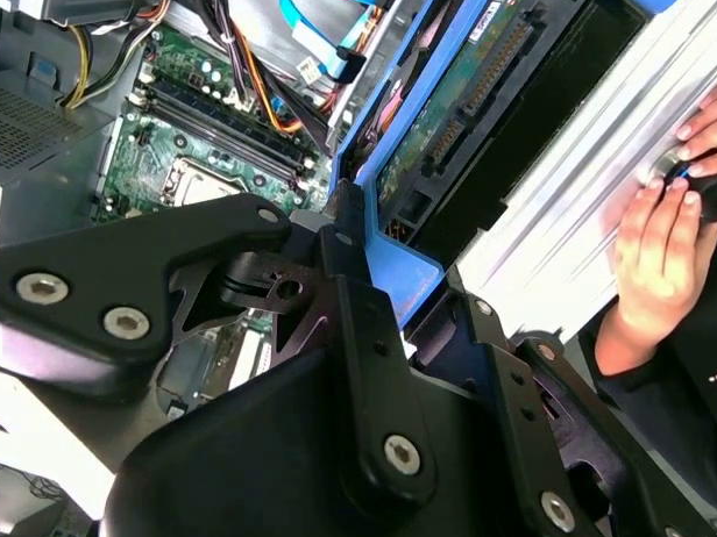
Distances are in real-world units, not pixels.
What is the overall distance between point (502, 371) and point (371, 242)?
0.052m

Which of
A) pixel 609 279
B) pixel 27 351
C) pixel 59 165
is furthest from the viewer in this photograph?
pixel 609 279

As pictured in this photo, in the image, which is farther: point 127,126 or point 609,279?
point 609,279

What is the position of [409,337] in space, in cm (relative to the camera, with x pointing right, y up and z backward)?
(1.5, -2.1, -13.8)

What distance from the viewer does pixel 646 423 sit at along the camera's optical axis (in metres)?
0.580

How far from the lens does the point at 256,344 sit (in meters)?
0.501

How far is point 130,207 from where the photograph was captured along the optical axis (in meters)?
0.433

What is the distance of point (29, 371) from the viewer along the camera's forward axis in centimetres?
6.1

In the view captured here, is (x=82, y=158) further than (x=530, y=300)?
No

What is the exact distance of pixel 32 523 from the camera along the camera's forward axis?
198.5 centimetres

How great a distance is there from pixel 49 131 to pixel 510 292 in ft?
1.468

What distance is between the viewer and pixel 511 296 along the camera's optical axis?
506 mm

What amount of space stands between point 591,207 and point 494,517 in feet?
1.453

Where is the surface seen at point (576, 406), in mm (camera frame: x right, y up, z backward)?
(49, -31, -103)

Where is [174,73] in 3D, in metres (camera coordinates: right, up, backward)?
(-0.150, 0.158, -0.367)

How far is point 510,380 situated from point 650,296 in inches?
17.50

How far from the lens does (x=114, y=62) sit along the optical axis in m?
0.367

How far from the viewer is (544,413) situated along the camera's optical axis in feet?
0.288

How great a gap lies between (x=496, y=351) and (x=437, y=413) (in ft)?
0.080

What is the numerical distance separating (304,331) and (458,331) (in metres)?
0.043

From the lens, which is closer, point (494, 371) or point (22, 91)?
point (494, 371)

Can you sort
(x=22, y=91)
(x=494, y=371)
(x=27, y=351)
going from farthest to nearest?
(x=22, y=91), (x=494, y=371), (x=27, y=351)

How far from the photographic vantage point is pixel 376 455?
61 mm
